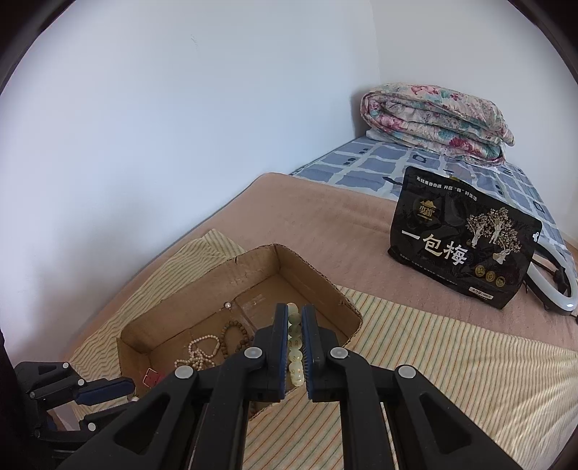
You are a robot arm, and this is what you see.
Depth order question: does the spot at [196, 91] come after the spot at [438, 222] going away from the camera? yes
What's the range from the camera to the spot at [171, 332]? 26.1 cm
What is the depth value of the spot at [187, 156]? 40.8 cm
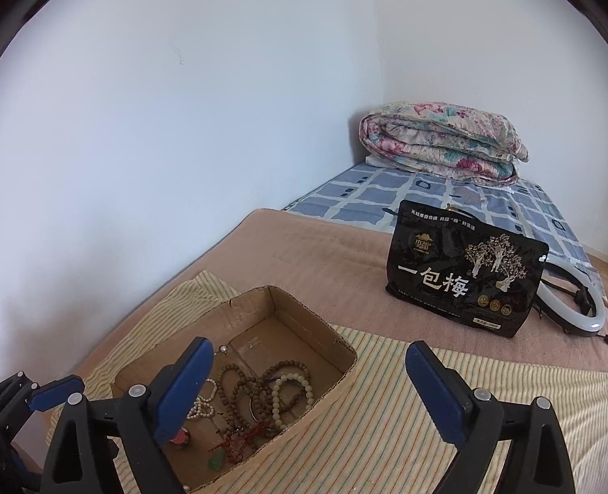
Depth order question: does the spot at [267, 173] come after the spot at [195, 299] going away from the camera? yes
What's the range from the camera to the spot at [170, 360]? 26.3 cm
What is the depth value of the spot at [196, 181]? 49.2 cm
